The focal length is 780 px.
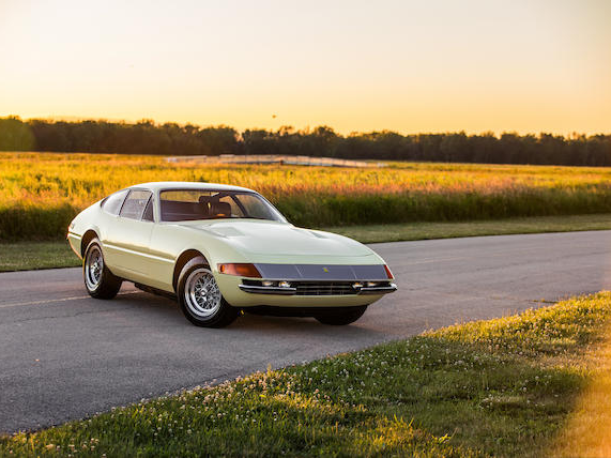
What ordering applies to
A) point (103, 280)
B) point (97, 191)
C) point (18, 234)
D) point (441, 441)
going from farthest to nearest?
point (97, 191) > point (18, 234) > point (103, 280) > point (441, 441)

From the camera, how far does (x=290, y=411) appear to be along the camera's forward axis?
203 inches

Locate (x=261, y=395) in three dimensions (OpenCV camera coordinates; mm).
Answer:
(-307, 1165, 5466)

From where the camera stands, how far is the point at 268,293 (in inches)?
306

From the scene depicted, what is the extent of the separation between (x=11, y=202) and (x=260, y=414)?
15.6m

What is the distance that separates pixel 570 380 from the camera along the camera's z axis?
6.11 m

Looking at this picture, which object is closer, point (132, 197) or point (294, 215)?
point (132, 197)

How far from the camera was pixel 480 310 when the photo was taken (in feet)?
33.2

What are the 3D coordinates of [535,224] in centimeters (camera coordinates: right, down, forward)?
(901, -19, 3072)

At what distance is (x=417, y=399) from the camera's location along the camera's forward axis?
5604 millimetres

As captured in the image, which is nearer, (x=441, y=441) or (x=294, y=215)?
(x=441, y=441)

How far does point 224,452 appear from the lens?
4366 mm

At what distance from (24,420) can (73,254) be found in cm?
1122

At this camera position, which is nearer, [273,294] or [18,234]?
[273,294]

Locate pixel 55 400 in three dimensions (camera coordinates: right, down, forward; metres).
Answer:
(-1.77, 1.22, 5.52)

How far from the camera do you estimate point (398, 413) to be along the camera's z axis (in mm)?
5219

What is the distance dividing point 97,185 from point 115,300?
55.3 feet

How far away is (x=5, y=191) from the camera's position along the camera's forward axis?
21.0 meters

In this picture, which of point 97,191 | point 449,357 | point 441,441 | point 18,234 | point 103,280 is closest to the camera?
point 441,441

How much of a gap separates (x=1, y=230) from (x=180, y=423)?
1486 centimetres

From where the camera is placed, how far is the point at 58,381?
606 centimetres

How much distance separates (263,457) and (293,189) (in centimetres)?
2283

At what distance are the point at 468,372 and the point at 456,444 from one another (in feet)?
5.90
